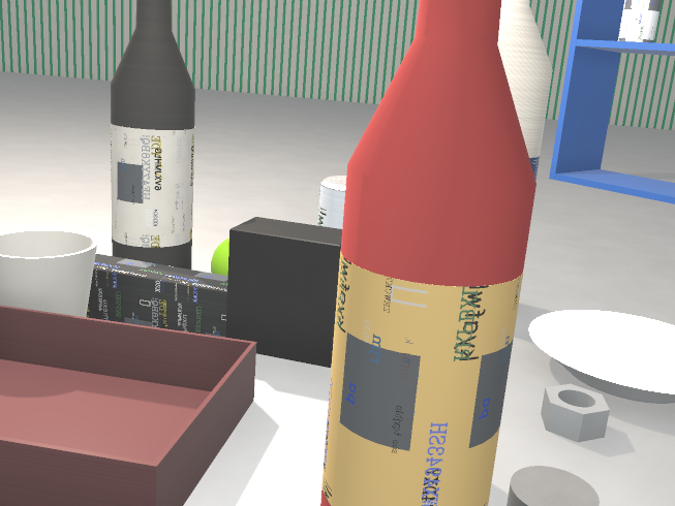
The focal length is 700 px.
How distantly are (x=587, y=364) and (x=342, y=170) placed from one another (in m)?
0.939

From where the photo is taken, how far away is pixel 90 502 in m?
0.330

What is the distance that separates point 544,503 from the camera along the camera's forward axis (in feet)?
1.113

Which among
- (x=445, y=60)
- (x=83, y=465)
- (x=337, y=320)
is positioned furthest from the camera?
(x=83, y=465)

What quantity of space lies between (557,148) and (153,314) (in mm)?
1201

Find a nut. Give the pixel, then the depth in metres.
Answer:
[575, 417], 0.444 metres

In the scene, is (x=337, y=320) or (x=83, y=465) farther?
(x=83, y=465)

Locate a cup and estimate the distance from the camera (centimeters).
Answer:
(40, 275), 48.8 centimeters

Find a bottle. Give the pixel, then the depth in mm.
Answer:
(152, 131), 631 mm

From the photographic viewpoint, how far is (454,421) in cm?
27.0

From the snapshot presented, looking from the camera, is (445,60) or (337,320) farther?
(337,320)

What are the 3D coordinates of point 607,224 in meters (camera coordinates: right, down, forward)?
(0.441, -0.046, 1.121)

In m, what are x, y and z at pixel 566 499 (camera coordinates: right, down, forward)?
(0.114, 0.123, 0.344)

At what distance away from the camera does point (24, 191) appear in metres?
1.027

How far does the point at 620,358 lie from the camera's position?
574mm

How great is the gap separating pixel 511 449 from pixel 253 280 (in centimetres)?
22.2

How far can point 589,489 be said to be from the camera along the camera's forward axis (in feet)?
1.157

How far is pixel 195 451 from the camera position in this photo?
1.208 ft

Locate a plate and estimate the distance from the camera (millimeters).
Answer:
[637, 355], 583 millimeters

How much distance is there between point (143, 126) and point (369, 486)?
445 mm

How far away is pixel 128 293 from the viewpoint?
0.567 metres
